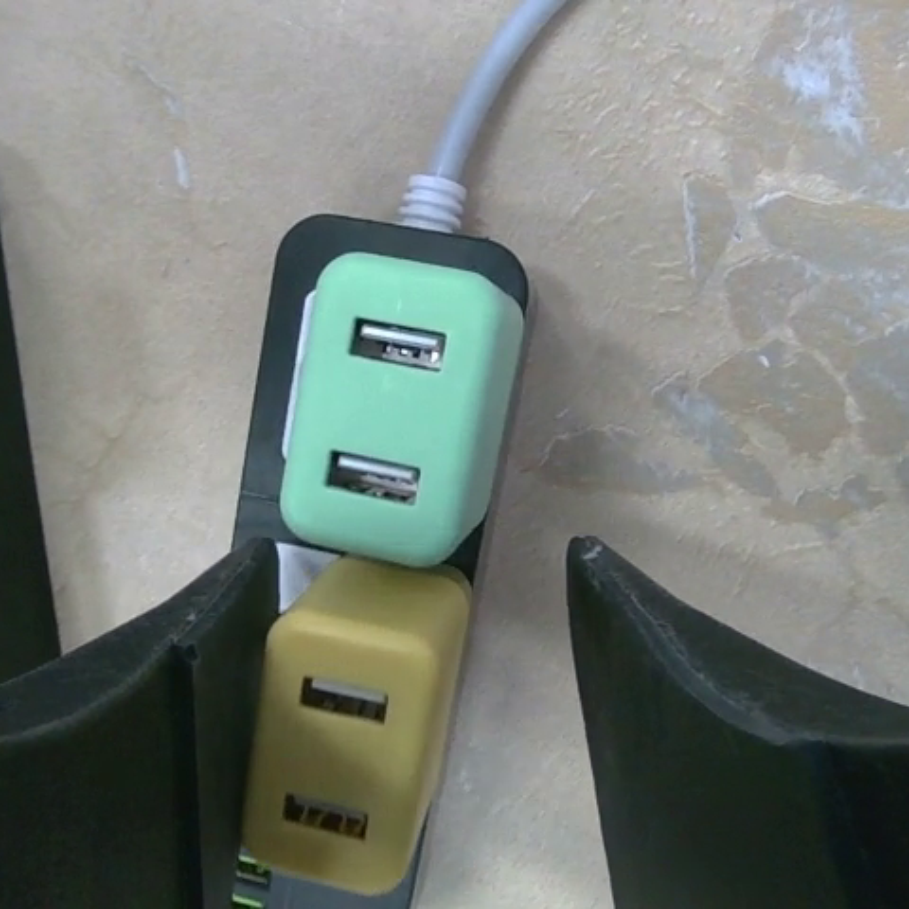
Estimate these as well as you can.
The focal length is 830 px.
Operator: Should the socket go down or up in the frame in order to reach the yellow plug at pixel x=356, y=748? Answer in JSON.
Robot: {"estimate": "down"}
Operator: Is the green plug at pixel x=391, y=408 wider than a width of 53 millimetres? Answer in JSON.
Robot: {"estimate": false}
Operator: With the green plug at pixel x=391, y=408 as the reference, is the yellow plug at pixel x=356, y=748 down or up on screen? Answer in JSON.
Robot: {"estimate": "down"}
